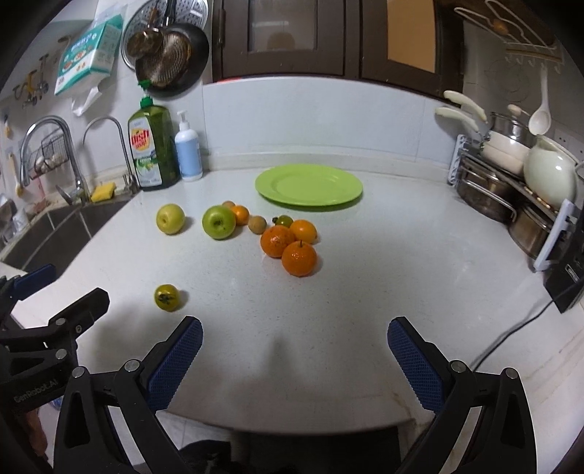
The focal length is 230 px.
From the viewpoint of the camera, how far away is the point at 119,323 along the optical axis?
7.81 inches

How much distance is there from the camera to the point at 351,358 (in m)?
0.19

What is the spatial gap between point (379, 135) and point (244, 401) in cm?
63.3

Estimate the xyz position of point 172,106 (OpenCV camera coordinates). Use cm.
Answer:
(-34.3, -40.4, 46.1)

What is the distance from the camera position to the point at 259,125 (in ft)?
1.70

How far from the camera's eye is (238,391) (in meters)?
0.16

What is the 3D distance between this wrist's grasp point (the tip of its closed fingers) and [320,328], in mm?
97

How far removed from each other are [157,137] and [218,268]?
1.305 feet

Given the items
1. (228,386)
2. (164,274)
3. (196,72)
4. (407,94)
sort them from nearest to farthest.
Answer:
(228,386) < (164,274) < (196,72) < (407,94)

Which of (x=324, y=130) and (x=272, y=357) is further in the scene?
(x=324, y=130)

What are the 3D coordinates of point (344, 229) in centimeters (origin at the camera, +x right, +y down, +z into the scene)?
(7.9, -3.6, 35.2)

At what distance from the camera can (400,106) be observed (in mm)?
460

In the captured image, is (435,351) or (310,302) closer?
(435,351)

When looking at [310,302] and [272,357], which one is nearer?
[272,357]

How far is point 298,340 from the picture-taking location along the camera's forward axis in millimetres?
203

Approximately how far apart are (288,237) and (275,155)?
0.37 meters

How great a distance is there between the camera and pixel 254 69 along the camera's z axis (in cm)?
46.4

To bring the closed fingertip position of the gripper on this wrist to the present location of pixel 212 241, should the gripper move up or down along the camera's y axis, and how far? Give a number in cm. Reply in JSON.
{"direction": "up", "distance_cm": 5.2}

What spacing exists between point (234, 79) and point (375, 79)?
39.4 cm

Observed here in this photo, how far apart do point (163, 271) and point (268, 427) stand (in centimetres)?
23.5

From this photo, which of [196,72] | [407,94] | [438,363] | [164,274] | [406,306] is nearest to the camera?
[438,363]

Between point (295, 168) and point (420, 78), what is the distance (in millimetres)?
493

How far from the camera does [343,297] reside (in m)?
0.24

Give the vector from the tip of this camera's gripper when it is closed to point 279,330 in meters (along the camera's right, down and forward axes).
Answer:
(-0.017, 0.041, 0.083)

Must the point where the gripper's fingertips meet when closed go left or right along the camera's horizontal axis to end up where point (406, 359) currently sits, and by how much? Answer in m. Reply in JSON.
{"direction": "right", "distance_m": 0.049}

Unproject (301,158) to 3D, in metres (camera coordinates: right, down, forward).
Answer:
(0.017, -0.248, 0.562)

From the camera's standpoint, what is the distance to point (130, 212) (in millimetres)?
411
